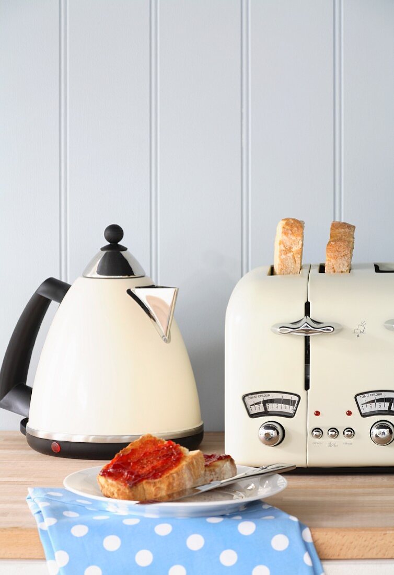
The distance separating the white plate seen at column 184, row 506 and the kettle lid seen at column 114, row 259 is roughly 361 millimetres.
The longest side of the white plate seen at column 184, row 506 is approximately 193 millimetres.
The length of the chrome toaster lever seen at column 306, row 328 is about 71 millimetres.
